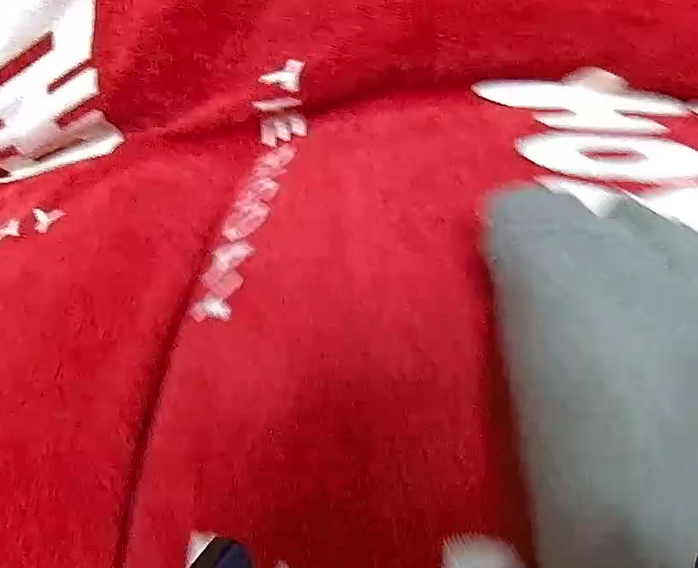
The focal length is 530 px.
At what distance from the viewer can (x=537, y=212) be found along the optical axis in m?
0.22

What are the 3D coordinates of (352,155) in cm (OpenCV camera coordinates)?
(0.0, -9.0, 36.0)

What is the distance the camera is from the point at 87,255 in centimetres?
30.6

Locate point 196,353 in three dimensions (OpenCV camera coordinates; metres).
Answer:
(-0.077, 0.031, 0.253)

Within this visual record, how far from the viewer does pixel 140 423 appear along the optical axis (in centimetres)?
23.1

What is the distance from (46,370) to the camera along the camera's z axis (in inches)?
9.56

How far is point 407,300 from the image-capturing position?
25.0cm

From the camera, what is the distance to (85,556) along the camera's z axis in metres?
0.19

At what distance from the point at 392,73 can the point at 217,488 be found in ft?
1.05

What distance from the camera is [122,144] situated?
0.40 m

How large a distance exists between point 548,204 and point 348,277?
0.345 ft

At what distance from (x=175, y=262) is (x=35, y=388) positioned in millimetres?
107

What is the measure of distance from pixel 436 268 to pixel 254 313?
3.73 inches

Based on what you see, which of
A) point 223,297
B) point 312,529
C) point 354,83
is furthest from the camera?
point 354,83

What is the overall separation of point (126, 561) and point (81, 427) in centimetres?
6.7

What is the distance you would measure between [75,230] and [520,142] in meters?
0.31

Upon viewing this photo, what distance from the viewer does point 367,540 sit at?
175mm

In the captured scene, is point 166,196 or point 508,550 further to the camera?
point 166,196

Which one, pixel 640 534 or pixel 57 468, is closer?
pixel 640 534

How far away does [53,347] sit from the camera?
253mm

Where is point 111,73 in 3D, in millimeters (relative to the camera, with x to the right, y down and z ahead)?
(-191, -169, 359)

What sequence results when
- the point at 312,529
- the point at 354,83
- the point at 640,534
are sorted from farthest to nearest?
1. the point at 354,83
2. the point at 312,529
3. the point at 640,534

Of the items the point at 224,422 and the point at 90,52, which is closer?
the point at 224,422
